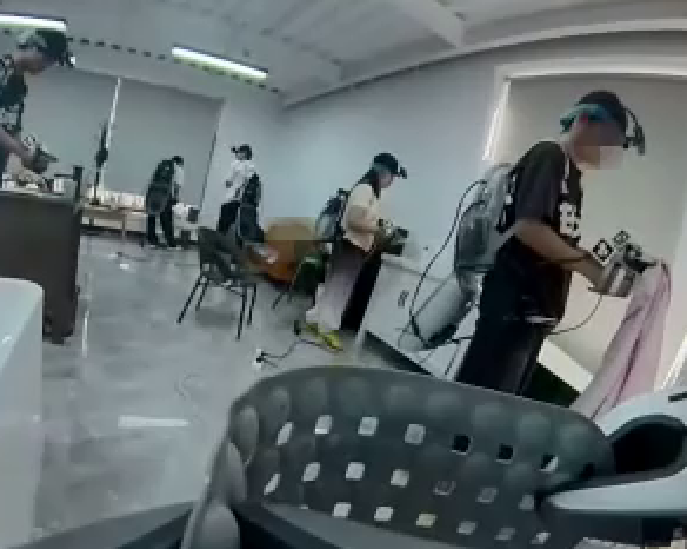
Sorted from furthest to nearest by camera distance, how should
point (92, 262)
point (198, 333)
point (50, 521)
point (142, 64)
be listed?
point (142, 64)
point (92, 262)
point (198, 333)
point (50, 521)

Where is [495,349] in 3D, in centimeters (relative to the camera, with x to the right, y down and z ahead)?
(58.1, 26.8, 136.1)

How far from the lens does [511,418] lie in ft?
0.577

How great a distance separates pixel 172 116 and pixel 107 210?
1.781 m

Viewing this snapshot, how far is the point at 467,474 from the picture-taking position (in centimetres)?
17.0

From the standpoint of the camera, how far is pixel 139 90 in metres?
4.471

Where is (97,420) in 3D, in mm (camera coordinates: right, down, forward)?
(-891, 538, 1034)

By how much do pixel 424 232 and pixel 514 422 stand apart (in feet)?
11.147

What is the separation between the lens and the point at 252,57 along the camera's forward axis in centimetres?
418.1

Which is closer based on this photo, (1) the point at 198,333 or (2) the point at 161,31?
(1) the point at 198,333

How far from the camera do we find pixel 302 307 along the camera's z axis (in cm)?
375.8

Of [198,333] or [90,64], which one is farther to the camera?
[90,64]

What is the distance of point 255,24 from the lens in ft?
11.930

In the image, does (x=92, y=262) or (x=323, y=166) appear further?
(x=323, y=166)

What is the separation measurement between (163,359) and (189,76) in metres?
4.726

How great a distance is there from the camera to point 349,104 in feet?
14.852

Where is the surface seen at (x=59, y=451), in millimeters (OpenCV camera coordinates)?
(-890, 566, 814)

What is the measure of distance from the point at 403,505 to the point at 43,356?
181.2 cm

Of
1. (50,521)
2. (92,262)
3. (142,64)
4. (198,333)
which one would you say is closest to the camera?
(50,521)

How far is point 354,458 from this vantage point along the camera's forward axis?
160mm

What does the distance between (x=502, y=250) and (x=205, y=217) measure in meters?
4.937

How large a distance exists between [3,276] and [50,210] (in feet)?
1.343

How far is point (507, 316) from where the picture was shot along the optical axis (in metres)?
1.332
